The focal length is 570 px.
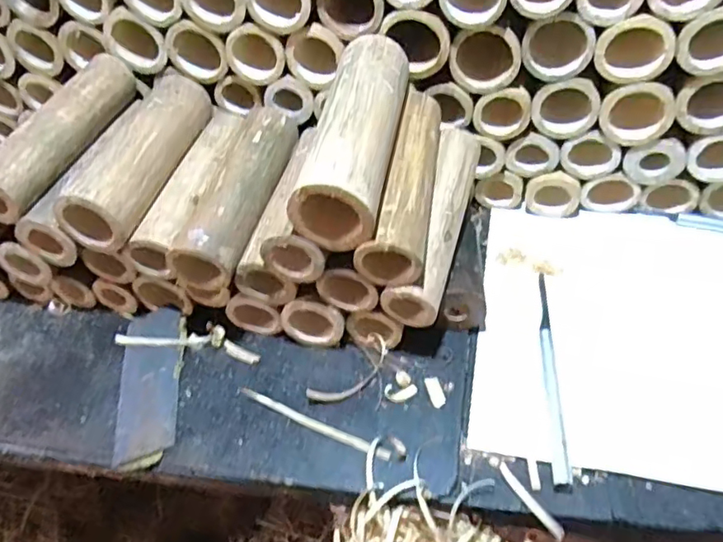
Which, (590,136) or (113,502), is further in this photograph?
(113,502)

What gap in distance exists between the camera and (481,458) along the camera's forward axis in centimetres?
41.3

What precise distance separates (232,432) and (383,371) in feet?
0.416

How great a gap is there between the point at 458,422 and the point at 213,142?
331 millimetres

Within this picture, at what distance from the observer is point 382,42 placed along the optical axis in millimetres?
463

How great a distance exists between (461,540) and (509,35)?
0.383 m

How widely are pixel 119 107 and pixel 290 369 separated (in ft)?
0.979

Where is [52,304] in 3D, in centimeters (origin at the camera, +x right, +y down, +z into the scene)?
(-29.0, 3.1, 53.8)

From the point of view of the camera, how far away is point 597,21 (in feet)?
1.451

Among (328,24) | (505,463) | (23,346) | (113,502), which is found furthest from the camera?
(113,502)

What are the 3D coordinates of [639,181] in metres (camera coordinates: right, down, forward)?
(0.260, -0.084, 0.536)

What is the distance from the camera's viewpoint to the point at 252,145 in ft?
1.619

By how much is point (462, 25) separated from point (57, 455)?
465 mm

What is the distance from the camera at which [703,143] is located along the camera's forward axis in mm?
498

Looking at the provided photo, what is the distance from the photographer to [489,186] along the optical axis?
58.5cm

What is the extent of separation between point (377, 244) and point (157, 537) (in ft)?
2.721

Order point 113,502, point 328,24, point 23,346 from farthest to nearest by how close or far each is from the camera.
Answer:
1. point 113,502
2. point 23,346
3. point 328,24

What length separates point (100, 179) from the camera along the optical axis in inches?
17.18

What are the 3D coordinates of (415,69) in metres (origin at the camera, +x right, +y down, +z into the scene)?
(0.046, -0.171, 0.488)

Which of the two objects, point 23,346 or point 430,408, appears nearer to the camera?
point 430,408

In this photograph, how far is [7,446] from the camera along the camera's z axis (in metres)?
0.455

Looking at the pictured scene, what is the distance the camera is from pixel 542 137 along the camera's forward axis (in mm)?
532

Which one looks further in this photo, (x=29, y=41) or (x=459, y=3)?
(x=29, y=41)
